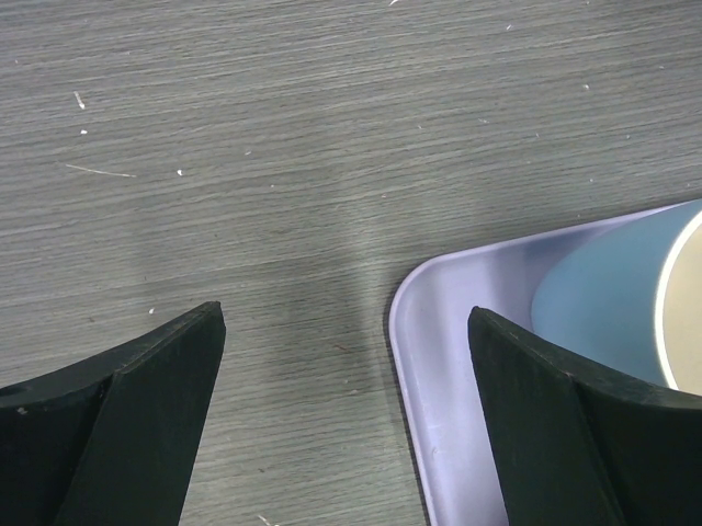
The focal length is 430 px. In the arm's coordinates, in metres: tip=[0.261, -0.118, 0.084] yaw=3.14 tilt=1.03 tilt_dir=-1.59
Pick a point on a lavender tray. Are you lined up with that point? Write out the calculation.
Lavender tray: pixel (498, 276)
Spot straight below the gripper: (340, 318)
Error right in the picture ≈ 0.081 m
Error up in the picture ≈ 0.022 m
Picture right, in the arm's axes = (cos(yaw), sin(yaw)) = (cos(3.14), sin(3.14)) = (-1.000, 0.002)
Picture up, in the arm's axes = (-sin(yaw), cos(yaw)) = (-0.002, -1.000)
Move = error right · picture right + error up · picture up = 0.081 · (-1.000, 0.002) + 0.022 · (-0.002, -1.000) = (-0.081, -0.022) m
Target = tip + move = (0.261, -0.118) + (-0.081, -0.022) = (0.180, -0.140) m
Distance to move = √((-0.081)² + (-0.022)²) = 0.084 m
Lined up (within 0.02 m)? 0.084 ≥ 0.02, so no
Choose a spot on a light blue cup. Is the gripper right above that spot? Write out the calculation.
Light blue cup: pixel (598, 304)
Spot straight below the gripper: (340, 318)
Error right in the picture ≈ 0.088 m
Error up in the picture ≈ 0.004 m
Picture right, in the arm's axes = (cos(yaw), sin(yaw)) = (cos(3.14), sin(3.14)) = (-1.000, 0.002)
Picture up, in the arm's axes = (-sin(yaw), cos(yaw)) = (-0.002, -1.000)
Move = error right · picture right + error up · picture up = 0.088 · (-1.000, 0.002) + 0.004 · (-0.002, -1.000) = (-0.088, -0.004) m
Target = tip + move = (0.261, -0.118) + (-0.088, -0.004) = (0.173, -0.122) m
Distance to move = √((-0.088)² + (-0.004)²) = 0.088 m
Lined up (within 0.02 m)? 0.088 ≥ 0.02, so no
